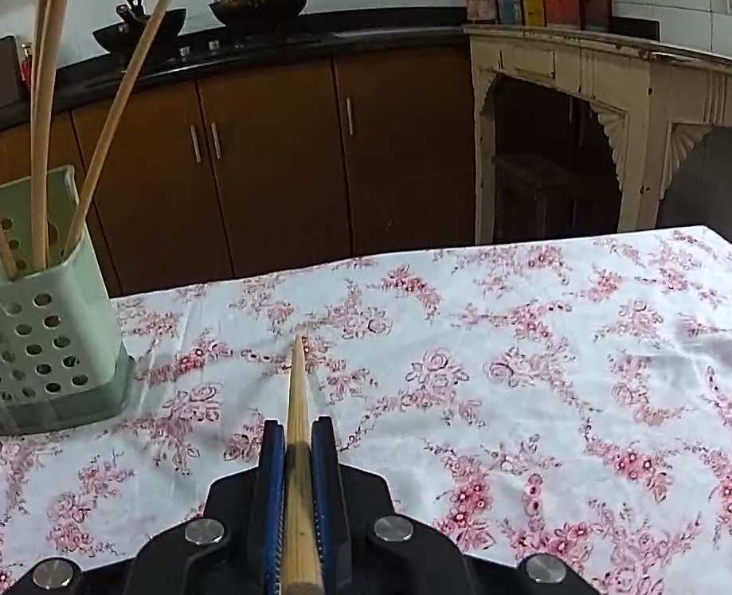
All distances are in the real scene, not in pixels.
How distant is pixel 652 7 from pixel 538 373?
5.805 feet

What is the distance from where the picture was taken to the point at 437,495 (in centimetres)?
21.8

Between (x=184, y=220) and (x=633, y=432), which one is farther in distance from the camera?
(x=184, y=220)

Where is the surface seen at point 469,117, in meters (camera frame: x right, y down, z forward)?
(0.326, -0.544, 1.408)

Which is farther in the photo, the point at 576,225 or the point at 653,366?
the point at 576,225

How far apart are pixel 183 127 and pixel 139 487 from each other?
1.243 m

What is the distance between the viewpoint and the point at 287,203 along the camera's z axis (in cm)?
143.7

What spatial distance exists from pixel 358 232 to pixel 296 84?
19.69 inches

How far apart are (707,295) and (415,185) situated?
3.922 feet

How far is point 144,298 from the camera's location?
384 millimetres

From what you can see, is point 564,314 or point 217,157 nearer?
point 564,314

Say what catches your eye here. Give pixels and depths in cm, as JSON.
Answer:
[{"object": "white tablecloth", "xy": [659, 432], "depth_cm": 23.8}]

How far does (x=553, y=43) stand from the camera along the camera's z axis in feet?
2.747

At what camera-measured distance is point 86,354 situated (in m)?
0.245

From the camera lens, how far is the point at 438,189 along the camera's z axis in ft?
4.962

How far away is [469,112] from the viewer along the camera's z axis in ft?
4.593

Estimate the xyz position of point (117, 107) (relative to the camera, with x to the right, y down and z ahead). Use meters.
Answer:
(-0.129, -0.104, 0.224)

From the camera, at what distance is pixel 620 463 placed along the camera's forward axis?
22.3 cm
